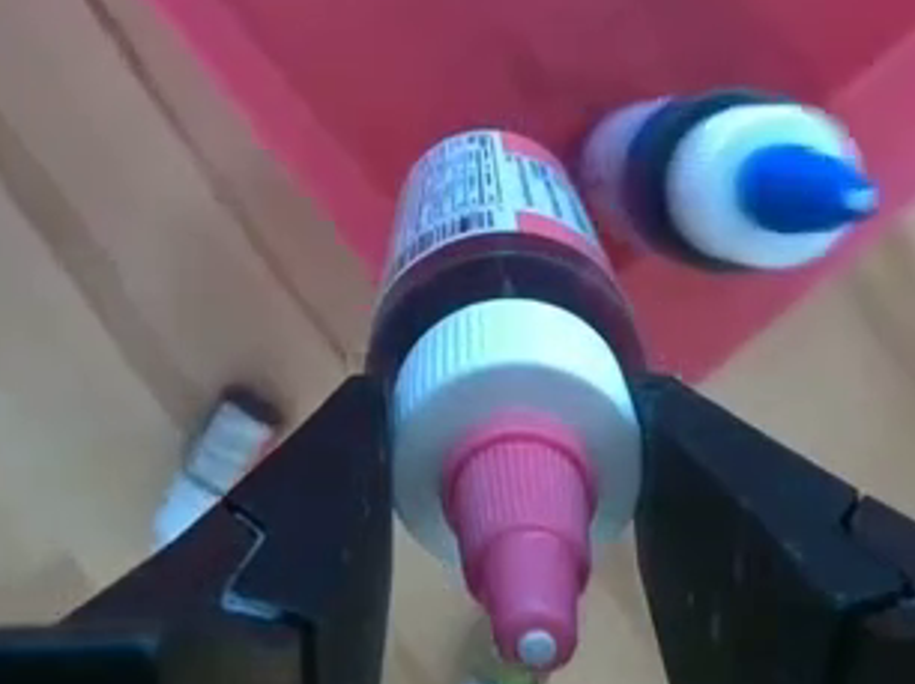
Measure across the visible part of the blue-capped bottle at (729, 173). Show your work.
Actual span ≈ 3.2 cm
Edges: (729, 91), (729, 270)
Span in the image = 270 − 91 = 179 px
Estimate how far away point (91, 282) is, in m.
0.249
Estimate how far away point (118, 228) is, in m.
0.248
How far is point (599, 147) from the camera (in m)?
0.217
